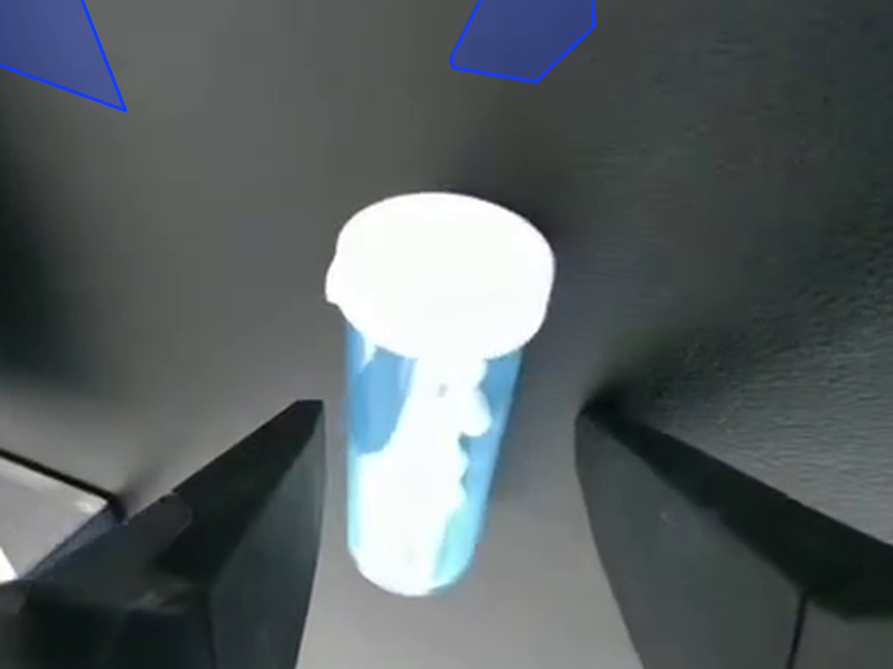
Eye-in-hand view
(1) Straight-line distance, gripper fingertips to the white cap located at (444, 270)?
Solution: ~0.030 metres
